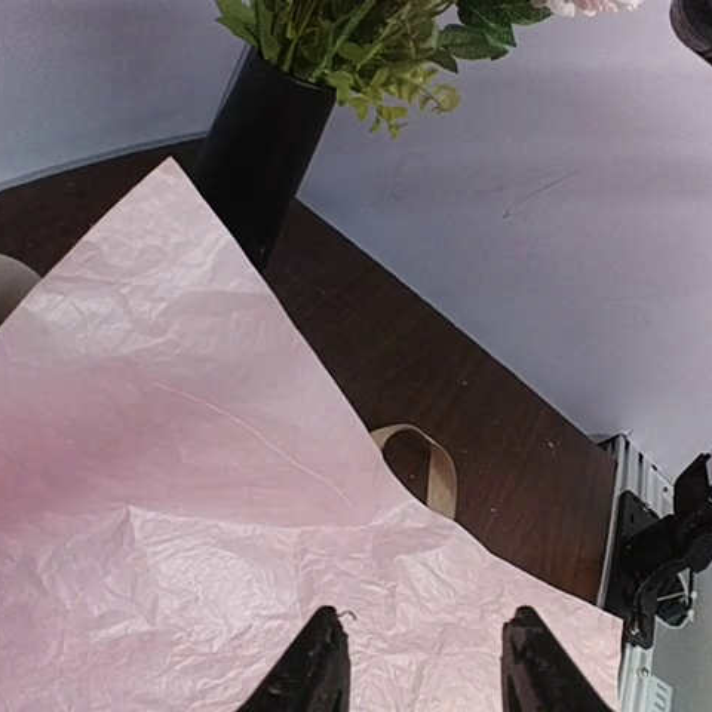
Prompt: With 40 centimeters more along my pointing direction, would I still be short of the black vase? Reply YES or NO.
Response: NO

Prompt: With 12 centimeters more along my pointing direction, would I still be short of the beige ribbon? Reply YES or NO.
Response: YES

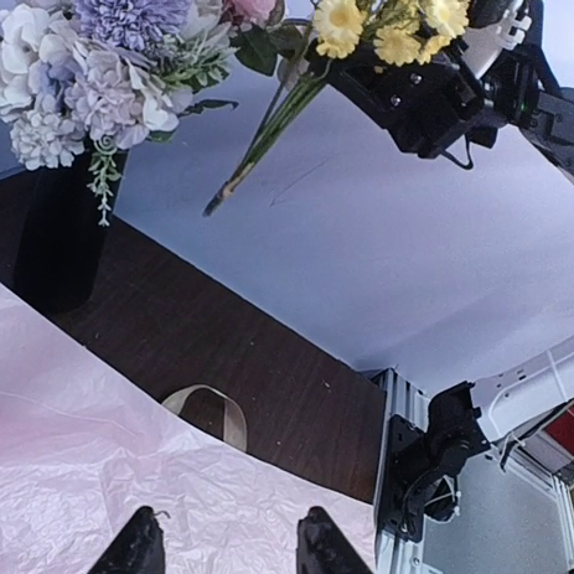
Prompt: With 17 centimeters more along my pointing direction, would I still be short of the beige ribbon? Reply YES or NO.
Response: YES

Prompt: With 57 centimeters more along my pointing direction, would I still be short of the black vase? Reply YES or NO.
Response: NO

